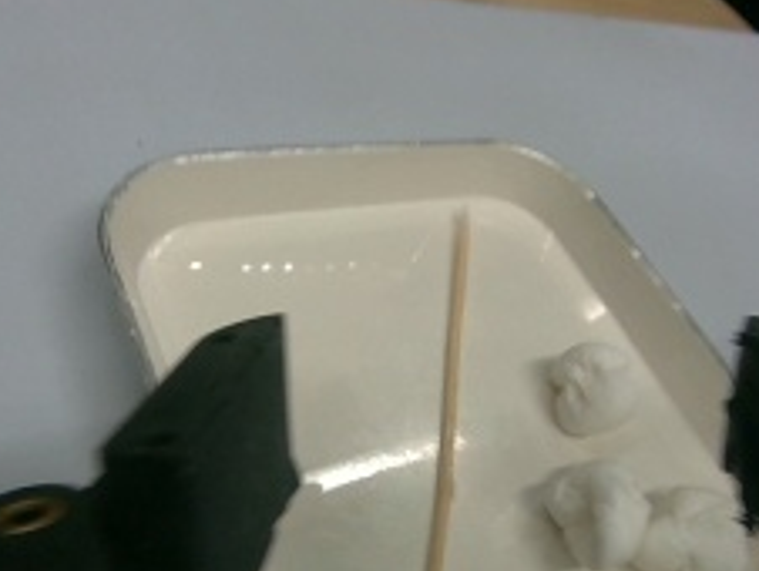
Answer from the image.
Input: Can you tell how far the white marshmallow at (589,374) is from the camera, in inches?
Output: 7.6 inches
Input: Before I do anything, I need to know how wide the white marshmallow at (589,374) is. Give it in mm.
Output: 21 millimetres
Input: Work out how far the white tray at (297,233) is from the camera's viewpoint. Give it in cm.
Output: 20.3 centimetres
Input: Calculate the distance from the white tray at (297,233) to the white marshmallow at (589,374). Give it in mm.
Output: 89 millimetres
